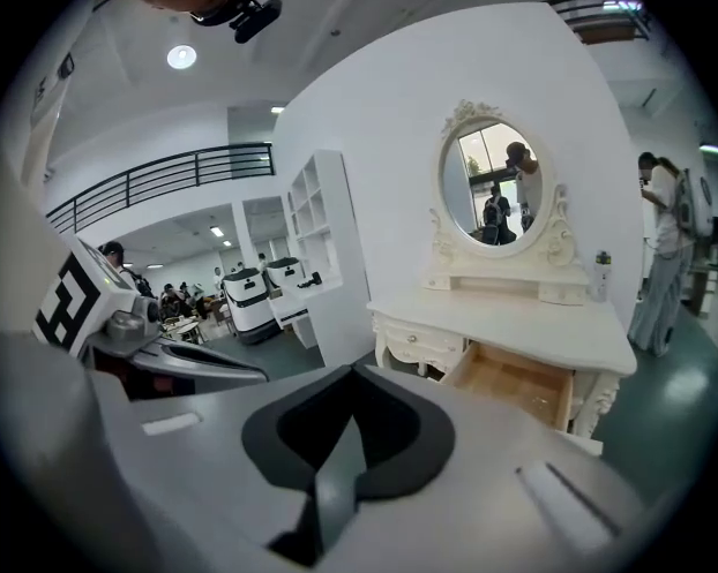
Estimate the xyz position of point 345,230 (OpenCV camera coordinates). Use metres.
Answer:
(-0.109, -0.464, 1.381)

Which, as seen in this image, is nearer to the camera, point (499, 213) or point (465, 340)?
point (465, 340)

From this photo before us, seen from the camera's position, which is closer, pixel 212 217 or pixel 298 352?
pixel 298 352

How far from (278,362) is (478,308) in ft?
6.409

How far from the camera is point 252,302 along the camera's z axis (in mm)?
2273

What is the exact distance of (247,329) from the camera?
2.275m

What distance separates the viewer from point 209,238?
327.1cm

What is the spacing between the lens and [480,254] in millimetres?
691

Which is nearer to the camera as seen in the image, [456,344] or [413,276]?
[456,344]

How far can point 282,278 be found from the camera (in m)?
2.470

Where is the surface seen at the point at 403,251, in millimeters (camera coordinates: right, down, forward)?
(288, -224, 1092)

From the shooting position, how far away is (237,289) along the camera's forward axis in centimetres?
214.3

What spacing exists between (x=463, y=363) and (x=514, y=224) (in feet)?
1.972

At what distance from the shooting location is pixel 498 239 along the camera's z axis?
2.082 feet

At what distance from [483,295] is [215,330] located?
14.520 ft

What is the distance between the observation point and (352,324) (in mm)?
1507

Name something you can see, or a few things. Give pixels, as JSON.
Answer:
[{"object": "drawer", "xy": [518, 381]}]

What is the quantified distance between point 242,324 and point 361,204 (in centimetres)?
232.8
